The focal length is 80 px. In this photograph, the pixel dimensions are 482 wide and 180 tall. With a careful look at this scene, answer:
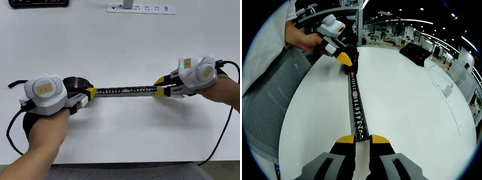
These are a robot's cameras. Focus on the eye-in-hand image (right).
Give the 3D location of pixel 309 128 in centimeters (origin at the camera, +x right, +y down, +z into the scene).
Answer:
(-11.7, 7.4, 13.5)

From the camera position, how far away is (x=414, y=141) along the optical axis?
121 millimetres

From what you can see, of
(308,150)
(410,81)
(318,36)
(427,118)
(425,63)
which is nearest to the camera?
(308,150)

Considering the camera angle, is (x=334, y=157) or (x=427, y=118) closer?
(x=334, y=157)

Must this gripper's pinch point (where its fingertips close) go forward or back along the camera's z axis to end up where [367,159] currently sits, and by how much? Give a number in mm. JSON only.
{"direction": "back", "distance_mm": 25}

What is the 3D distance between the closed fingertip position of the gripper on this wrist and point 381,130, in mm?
39

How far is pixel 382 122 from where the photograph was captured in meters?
0.16

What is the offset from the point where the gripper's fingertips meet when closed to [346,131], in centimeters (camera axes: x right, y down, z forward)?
(-3.6, 1.0, 1.6)

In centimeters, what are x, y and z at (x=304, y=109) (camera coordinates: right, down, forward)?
(-15.5, 3.7, 16.6)

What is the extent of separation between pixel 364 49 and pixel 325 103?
0.51 m

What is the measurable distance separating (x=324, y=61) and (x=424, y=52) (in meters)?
0.61

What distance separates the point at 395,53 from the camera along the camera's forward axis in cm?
50.2

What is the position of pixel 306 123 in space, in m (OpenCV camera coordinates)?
(-0.132, 0.065, 0.142)

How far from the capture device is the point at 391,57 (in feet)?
1.37

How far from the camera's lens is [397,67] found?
13.16 inches

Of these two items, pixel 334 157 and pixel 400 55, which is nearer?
pixel 334 157

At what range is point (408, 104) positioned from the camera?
0.626ft

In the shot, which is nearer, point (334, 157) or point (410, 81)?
point (334, 157)

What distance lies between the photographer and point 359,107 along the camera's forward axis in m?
0.16

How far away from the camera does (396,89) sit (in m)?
0.23

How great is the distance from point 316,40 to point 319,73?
13.7 centimetres

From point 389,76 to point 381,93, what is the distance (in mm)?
100

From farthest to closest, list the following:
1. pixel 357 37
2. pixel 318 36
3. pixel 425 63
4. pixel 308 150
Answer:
pixel 357 37 > pixel 425 63 > pixel 318 36 > pixel 308 150

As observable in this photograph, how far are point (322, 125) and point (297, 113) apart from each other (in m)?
0.09

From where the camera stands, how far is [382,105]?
18.7 cm

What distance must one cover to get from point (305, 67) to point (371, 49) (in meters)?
0.48

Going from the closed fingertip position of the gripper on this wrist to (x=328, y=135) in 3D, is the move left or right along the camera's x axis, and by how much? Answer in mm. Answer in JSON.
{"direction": "left", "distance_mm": 72}
